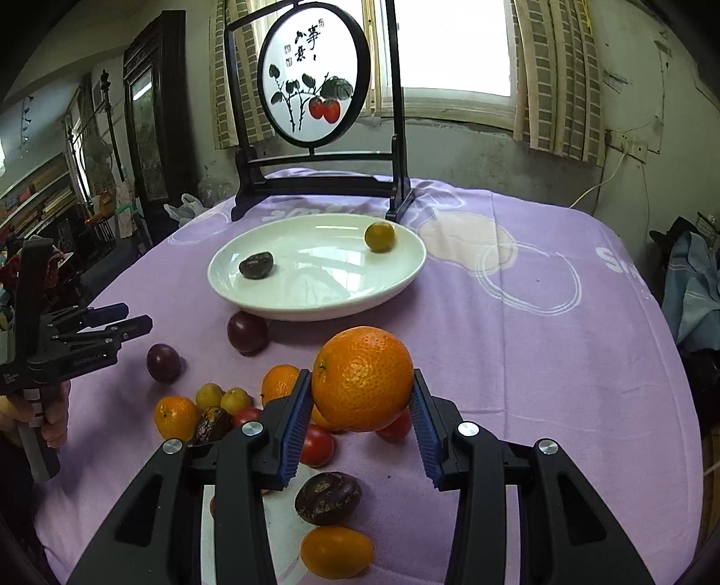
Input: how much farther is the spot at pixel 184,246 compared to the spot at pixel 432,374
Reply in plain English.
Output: 21.5 cm.
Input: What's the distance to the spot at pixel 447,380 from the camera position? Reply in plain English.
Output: Around 21.8 cm.
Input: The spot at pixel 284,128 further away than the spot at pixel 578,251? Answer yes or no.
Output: yes
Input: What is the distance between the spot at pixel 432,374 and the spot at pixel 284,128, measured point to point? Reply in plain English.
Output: Around 52.4 cm, point to point.
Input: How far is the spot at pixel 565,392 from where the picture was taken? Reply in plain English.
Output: Around 18.4 cm.
